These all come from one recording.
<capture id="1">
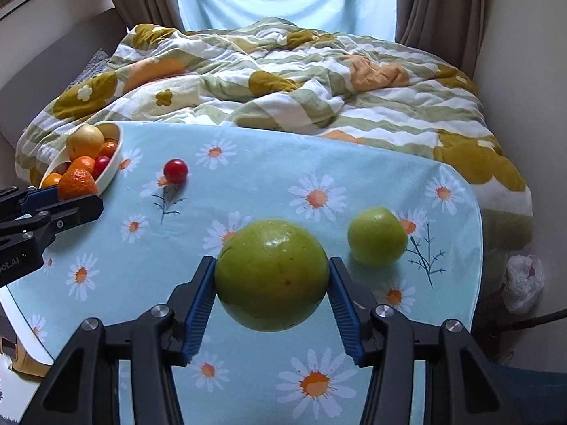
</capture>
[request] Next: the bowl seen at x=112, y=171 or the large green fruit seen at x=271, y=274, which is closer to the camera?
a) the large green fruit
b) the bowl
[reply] a) the large green fruit
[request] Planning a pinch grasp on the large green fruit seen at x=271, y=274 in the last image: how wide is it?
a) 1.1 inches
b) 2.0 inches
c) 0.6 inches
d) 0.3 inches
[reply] b) 2.0 inches
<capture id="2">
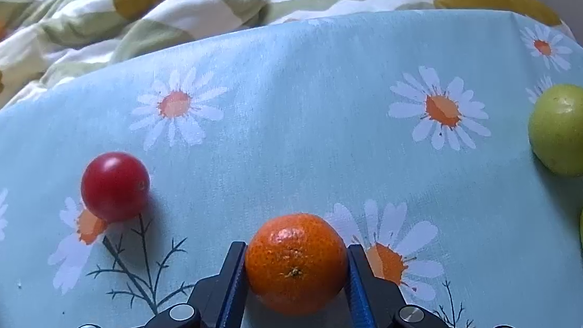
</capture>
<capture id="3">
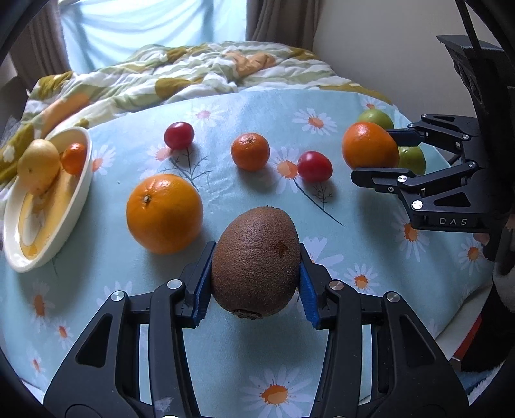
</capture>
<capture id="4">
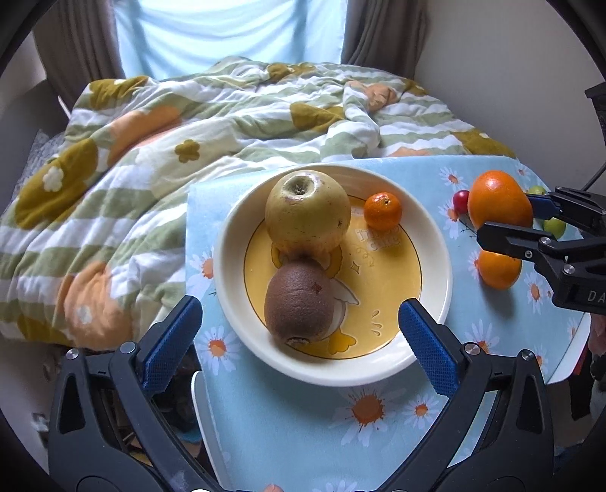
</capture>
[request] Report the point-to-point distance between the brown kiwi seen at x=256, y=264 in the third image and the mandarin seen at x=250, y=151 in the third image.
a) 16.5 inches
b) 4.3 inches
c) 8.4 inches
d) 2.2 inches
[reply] b) 4.3 inches
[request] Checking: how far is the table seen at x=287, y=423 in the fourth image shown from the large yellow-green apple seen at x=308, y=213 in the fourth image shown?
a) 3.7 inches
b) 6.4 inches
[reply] b) 6.4 inches
